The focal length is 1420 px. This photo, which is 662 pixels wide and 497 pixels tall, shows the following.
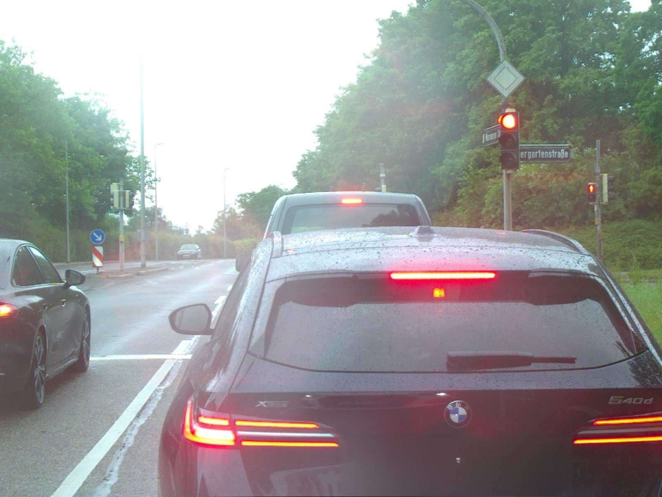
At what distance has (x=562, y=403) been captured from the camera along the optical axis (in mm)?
4166

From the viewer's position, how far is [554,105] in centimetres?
5929

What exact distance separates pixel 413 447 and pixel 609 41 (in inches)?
2228

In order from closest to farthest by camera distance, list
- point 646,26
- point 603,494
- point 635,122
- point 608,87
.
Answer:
point 603,494, point 646,26, point 635,122, point 608,87

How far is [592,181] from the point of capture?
165ft

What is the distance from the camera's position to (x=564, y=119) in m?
57.3

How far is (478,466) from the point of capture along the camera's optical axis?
164 inches

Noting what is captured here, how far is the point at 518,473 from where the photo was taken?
163 inches

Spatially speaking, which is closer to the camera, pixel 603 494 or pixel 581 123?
pixel 603 494

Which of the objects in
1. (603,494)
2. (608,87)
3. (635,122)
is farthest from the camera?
(608,87)

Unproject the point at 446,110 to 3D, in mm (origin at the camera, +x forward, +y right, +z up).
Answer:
(65123, 5311, 6268)

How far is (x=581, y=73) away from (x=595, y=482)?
182ft

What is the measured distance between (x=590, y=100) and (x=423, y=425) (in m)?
55.7

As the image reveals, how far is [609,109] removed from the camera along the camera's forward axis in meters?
62.4

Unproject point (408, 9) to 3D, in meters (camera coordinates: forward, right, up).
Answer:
(69.28, 3.76, 11.57)

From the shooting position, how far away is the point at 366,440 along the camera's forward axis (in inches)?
164

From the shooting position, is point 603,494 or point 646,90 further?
point 646,90

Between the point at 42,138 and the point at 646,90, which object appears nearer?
the point at 646,90

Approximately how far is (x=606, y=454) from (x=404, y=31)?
6582 centimetres

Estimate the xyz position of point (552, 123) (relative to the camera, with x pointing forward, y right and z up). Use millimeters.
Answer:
(57351, 8962, 5012)

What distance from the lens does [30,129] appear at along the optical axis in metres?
78.9

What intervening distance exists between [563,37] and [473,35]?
24.1 feet

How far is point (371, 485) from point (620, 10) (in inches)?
2301
